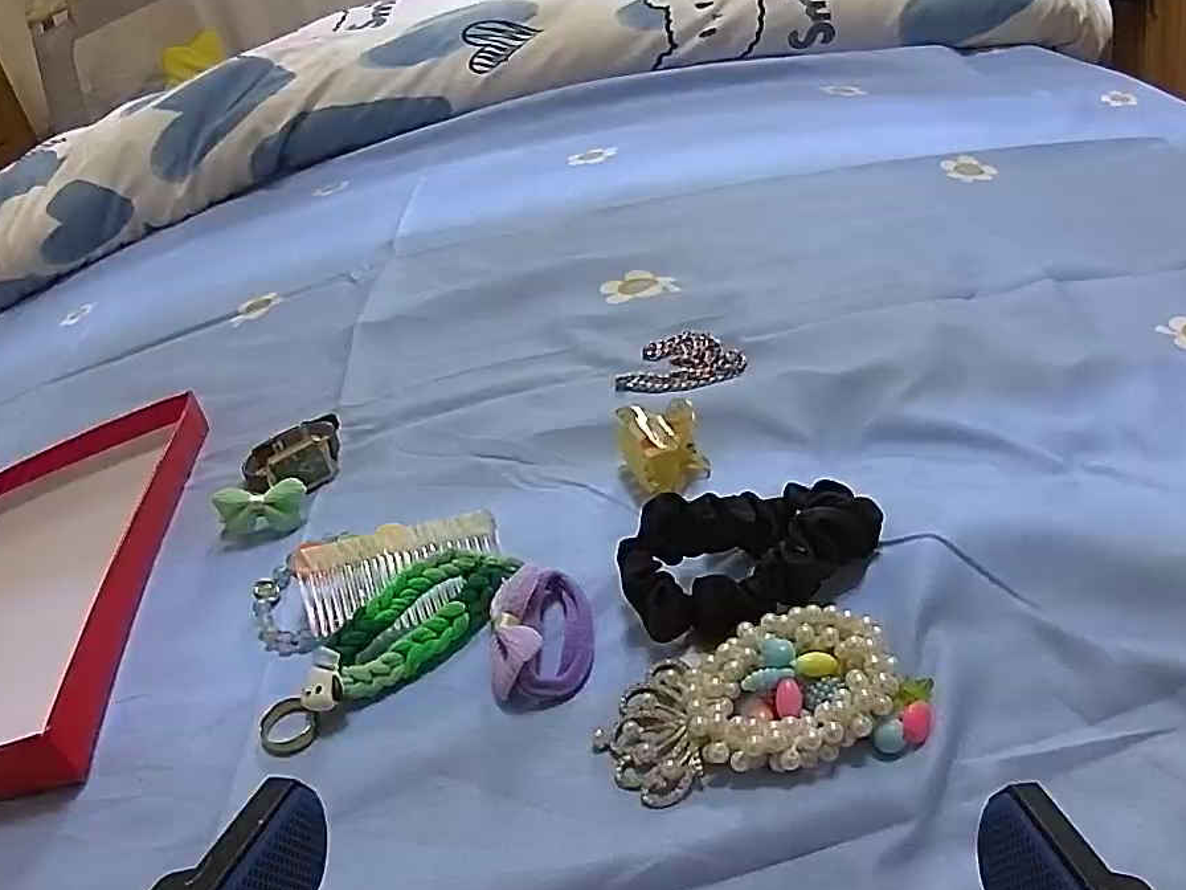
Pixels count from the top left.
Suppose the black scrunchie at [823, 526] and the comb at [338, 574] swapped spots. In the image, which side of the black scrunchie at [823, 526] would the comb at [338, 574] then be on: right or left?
right

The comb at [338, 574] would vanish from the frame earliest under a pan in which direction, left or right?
right

